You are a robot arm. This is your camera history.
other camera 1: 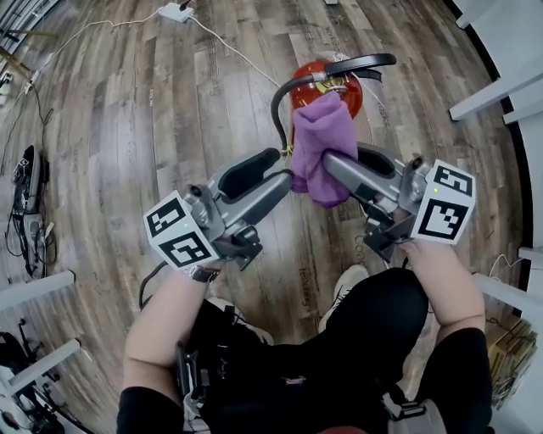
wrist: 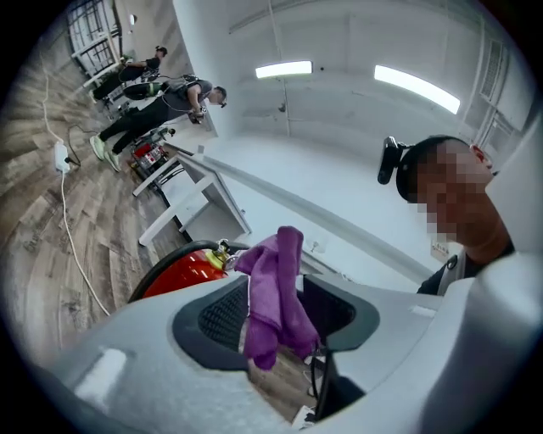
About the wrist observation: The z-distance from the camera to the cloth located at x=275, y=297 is 0.114 meters.
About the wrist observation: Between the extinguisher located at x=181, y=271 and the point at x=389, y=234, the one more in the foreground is the extinguisher located at x=181, y=271.
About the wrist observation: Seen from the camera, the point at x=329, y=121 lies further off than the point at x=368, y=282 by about 0.991 meters.
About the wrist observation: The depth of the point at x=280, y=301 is 0.113 meters.
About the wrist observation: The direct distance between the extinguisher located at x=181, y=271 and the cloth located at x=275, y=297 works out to 0.140 meters.
